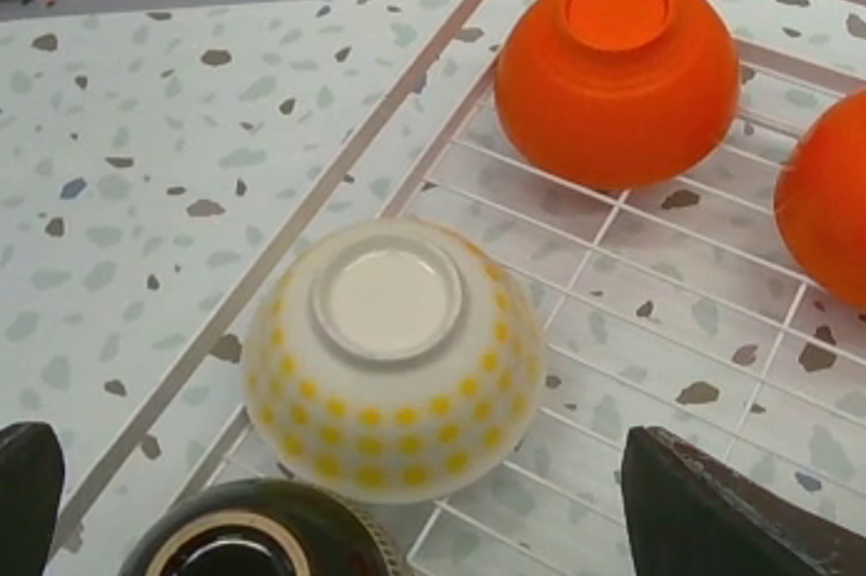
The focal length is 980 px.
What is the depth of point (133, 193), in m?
0.53
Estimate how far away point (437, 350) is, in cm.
33.6
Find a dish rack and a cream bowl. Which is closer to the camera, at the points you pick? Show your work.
Dish rack: at (685, 322), depth: about 44.3 cm
Cream bowl: at (395, 345), depth: about 33.5 cm
Depths: 33.5 < 44.3
Closer: cream bowl
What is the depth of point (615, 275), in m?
0.46
